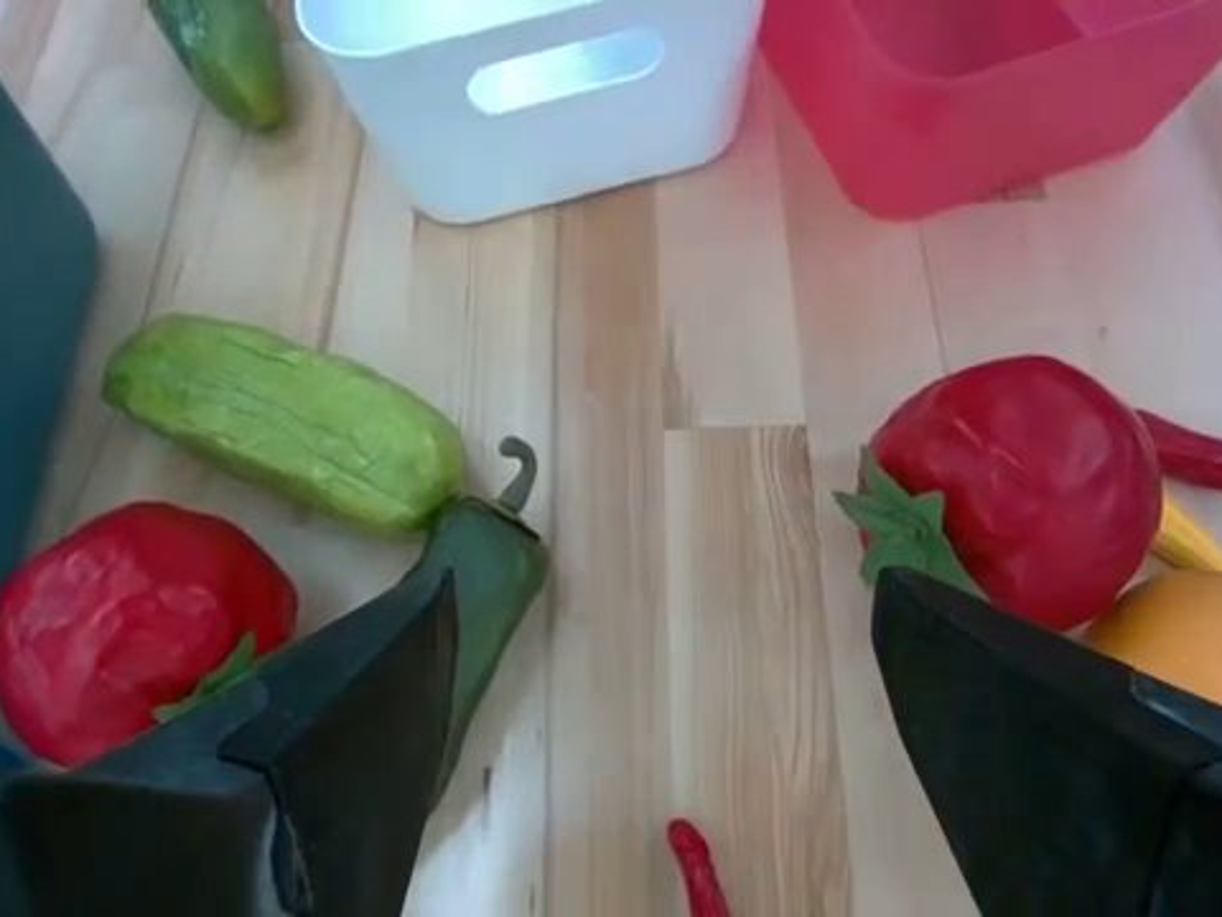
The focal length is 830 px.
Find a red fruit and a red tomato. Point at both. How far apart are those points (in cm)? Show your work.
Red fruit: pixel (138, 625), depth: about 18.6 cm
Red tomato: pixel (1029, 485), depth: about 17.6 cm
Gap in the image plane: about 20.0 cm
Depth gap = 18.6 - 17.6 = 1.0 cm
Straight-line distance = sqrt(gap in the image plane^2 + depth gap^2) = sqrt(20.0^2 + 1.0^2) = 20.0 cm
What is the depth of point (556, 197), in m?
0.291
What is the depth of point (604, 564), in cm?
24.2
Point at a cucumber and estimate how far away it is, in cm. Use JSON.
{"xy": [278, 421], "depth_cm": 22.5}
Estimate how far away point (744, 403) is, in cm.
25.7
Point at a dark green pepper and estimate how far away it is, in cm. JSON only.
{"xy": [477, 587], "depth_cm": 21.0}
